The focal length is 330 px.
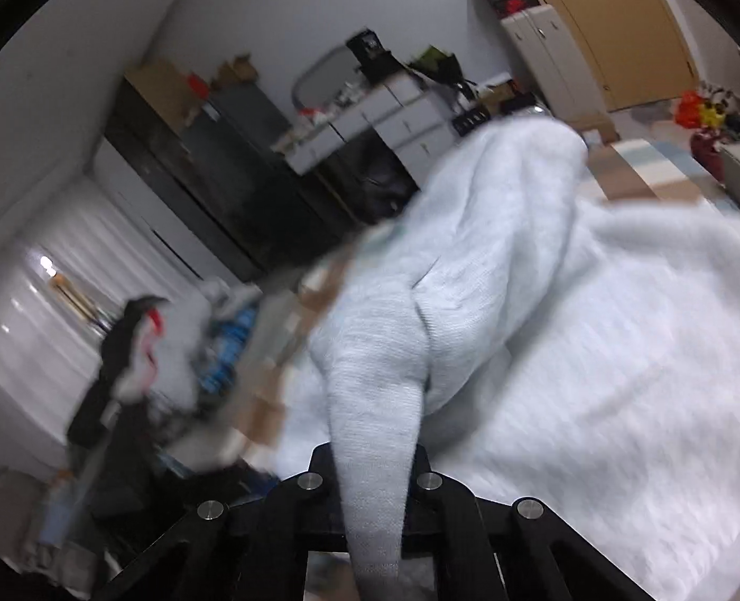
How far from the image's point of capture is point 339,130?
60.60 inches

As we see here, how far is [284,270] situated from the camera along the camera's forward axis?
2.428 meters

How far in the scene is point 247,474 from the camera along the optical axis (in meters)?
0.186

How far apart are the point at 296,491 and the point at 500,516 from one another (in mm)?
53

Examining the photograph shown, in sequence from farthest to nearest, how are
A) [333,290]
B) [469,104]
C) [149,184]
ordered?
[149,184] → [469,104] → [333,290]

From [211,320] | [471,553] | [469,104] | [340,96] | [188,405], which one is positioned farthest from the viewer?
[340,96]

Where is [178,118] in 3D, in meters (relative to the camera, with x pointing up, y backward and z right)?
(1.339, -1.786, -1.348)

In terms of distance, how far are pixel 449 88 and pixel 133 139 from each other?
229.2 cm

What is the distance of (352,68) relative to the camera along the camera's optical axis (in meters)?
1.553

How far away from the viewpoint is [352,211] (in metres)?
2.040

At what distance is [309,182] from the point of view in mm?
1924

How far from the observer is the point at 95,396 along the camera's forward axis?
1446 millimetres

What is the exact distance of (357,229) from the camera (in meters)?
2.093

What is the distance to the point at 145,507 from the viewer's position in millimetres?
81

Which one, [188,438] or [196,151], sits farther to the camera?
[196,151]

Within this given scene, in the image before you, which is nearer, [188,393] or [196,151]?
[188,393]

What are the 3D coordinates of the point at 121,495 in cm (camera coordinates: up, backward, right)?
(-6.7, -7.6, -9.0)

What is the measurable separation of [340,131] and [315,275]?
1235 millimetres

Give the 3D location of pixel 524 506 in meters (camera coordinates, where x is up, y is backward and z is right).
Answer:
(-0.050, -0.063, 0.039)

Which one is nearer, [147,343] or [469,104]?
[147,343]

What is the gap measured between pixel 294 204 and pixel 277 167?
0.265 m

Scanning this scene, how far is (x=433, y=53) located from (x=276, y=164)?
1.105 meters

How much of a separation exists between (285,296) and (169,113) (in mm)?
2199
